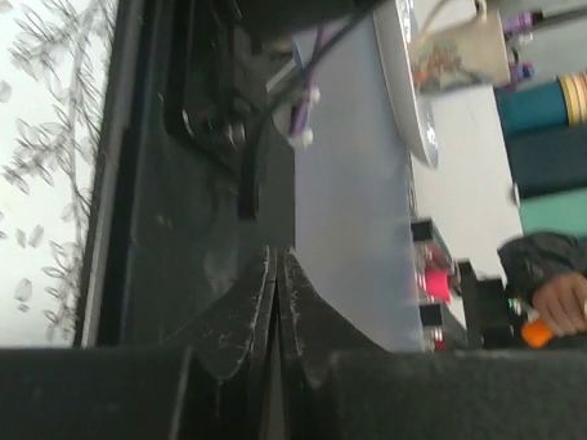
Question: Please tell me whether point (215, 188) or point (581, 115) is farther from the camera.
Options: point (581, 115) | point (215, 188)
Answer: point (581, 115)

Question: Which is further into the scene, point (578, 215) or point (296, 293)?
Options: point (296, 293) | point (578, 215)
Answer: point (578, 215)

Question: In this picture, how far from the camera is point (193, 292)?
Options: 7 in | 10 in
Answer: 7 in

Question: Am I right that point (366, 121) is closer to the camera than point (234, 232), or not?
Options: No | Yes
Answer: No

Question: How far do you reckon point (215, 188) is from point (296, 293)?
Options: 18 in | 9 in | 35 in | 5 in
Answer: 5 in

